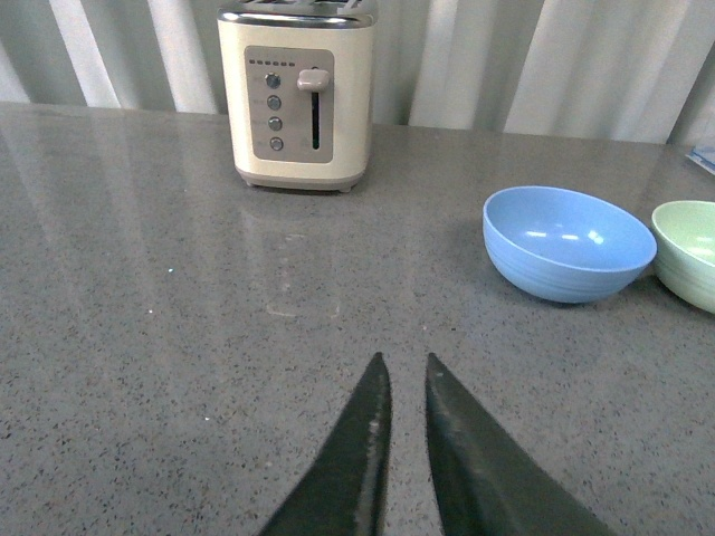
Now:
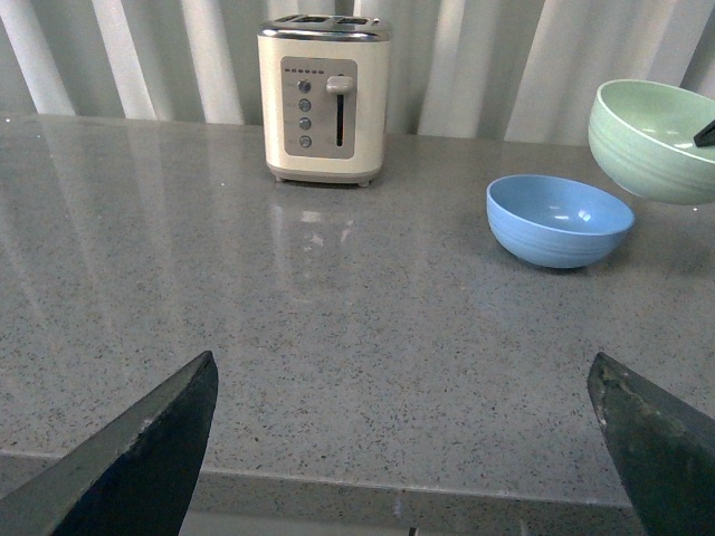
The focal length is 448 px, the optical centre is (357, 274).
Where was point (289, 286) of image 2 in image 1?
[250, 329]
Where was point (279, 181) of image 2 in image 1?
[250, 186]
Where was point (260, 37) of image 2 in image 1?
[221, 22]
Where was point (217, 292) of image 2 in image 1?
[163, 337]
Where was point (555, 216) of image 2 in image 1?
[563, 235]
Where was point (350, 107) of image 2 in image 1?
[326, 105]
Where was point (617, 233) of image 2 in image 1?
[634, 269]
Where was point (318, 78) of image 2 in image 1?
[289, 71]
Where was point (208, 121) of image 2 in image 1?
[178, 109]
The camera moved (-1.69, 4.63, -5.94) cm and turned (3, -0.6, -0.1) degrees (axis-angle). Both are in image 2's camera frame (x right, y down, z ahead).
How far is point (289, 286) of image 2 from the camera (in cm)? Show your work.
Same point in image 1: (250, 329)
Lens distortion: small
Without the rotation = (250, 329) rotated by (-3, 0.6, 0.1) degrees = (254, 353)
Disparity in y = 353 - 286 = 67 px
Pixels from centre = 353 - 274 = 79 px
Depth = (focal length × move down - pixels from centre × move ahead) / disparity = (448 × 4.63 - 79 × (-5.94)) / 67 = (2074.24 - (-469.26)) / 67 = 2543.5 / 67 = 38.0 cm
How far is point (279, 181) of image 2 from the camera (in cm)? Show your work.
Same point in image 1: (250, 186)
Lens distortion: small
Without the rotation = (250, 186) rotated by (-3, 0.6, 0.1) degrees = (256, 210)
Disparity in y = 210 - 181 = 29 px
Pixels from centre = 210 - 274 = -64 px
Depth = (focal length × move down - pixels from centre × move ahead) / disparity = (448 × 4.63 - (-64) × (-5.94)) / 29 = (2074.24 - 380.16) / 29 = 1694.08 / 29 = 58.4 cm
